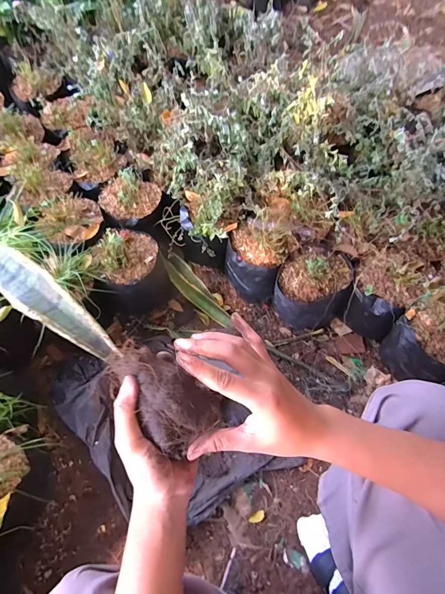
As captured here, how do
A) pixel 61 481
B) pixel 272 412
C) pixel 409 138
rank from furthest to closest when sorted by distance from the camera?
pixel 409 138, pixel 61 481, pixel 272 412

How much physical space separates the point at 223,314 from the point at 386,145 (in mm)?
555

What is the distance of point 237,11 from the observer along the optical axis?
1.01 metres

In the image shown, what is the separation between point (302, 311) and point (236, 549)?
46.6 centimetres

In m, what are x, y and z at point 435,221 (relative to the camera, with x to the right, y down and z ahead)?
(0.458, -0.161, 0.728)

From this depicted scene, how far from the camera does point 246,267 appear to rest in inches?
29.53

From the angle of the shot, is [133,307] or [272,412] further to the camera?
[133,307]

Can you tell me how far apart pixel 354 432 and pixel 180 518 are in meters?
0.17

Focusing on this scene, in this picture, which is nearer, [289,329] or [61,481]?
[61,481]

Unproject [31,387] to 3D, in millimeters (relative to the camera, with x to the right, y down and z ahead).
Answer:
(-426, 201, 757)

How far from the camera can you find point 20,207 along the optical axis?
773mm

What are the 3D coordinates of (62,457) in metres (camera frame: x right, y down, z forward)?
(-0.334, 0.334, 0.706)

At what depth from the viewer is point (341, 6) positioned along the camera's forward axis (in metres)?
1.45

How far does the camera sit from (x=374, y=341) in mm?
780

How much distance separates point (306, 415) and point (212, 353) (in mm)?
100

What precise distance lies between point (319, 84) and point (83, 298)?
2.427 feet

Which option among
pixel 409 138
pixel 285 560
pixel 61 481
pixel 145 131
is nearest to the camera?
pixel 285 560

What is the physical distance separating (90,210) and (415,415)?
2.463 ft

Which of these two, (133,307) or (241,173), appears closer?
(241,173)

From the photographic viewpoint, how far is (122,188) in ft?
2.63

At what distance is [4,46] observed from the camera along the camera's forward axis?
1111 mm

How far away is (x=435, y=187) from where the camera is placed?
71.3cm

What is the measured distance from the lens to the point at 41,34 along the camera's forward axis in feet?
3.24
